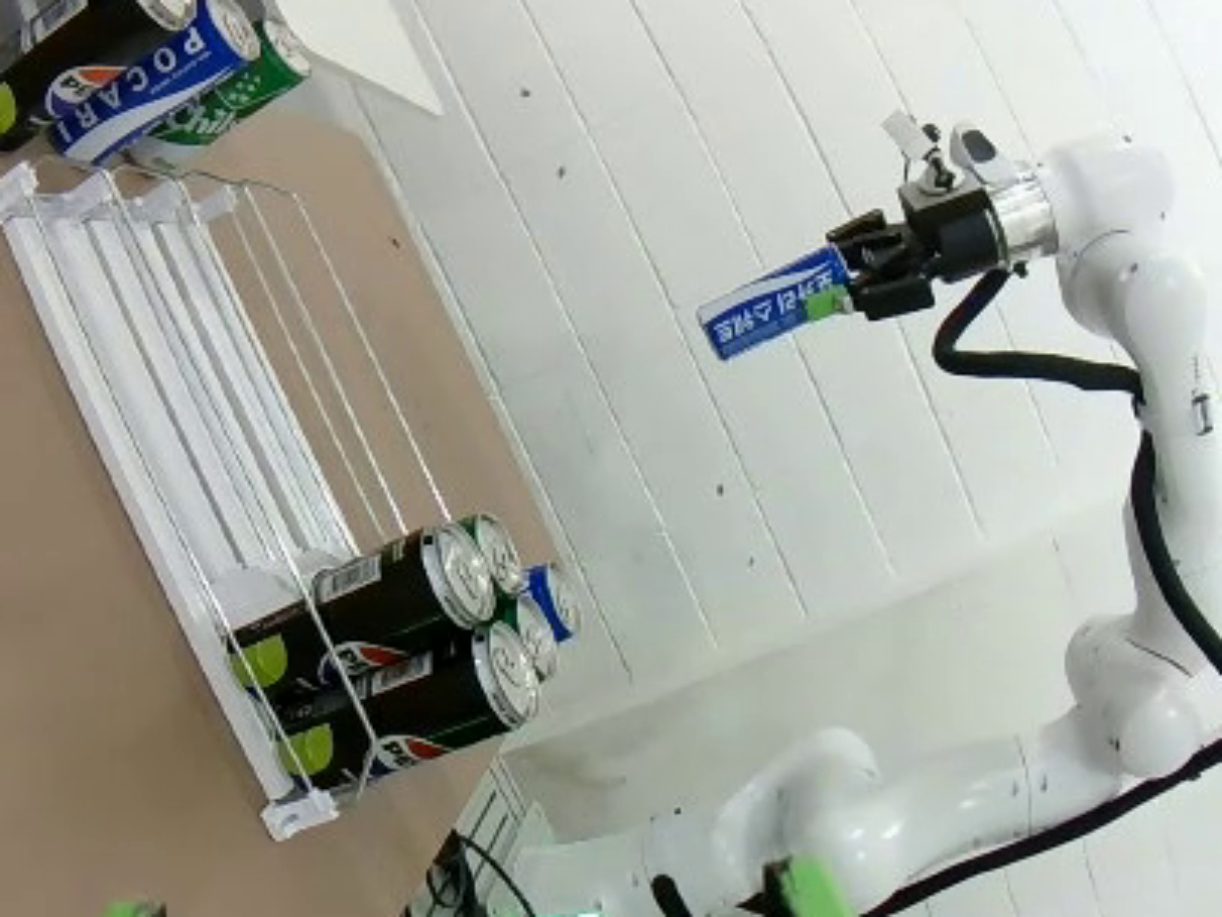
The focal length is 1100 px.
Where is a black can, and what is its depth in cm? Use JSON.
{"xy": [461, 694], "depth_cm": 53.0}
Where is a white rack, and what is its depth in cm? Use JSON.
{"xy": [146, 316], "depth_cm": 61.2}
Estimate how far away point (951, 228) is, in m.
0.802
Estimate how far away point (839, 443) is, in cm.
202.5
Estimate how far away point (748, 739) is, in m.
2.258
